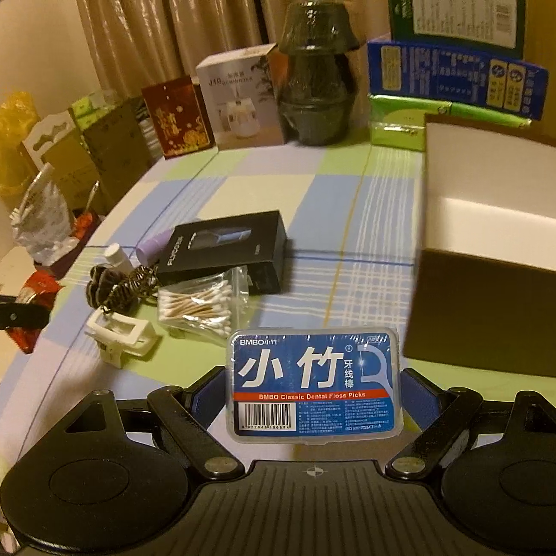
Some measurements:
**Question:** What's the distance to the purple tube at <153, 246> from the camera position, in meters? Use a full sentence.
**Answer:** Relative to the camera, the purple tube at <153, 246> sits at a depth of 0.334 meters.

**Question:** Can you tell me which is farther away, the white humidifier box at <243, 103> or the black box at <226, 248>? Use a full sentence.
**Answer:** Of the white humidifier box at <243, 103> and the black box at <226, 248>, the camera is farther from the white humidifier box.

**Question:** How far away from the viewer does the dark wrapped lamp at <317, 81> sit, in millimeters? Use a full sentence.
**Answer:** The estimated depth of the dark wrapped lamp at <317, 81> from the camera is 415 millimeters.

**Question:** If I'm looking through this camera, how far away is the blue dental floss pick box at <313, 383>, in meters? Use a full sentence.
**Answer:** The distance between the lens and the blue dental floss pick box at <313, 383> is 0.126 meters.

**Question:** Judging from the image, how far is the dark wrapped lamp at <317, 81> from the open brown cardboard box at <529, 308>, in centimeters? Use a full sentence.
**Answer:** The dark wrapped lamp at <317, 81> and the open brown cardboard box at <529, 308> are 43.9 centimeters apart.

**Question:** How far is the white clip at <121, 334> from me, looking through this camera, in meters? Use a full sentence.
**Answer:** The white clip at <121, 334> sits 0.282 meters from the camera.

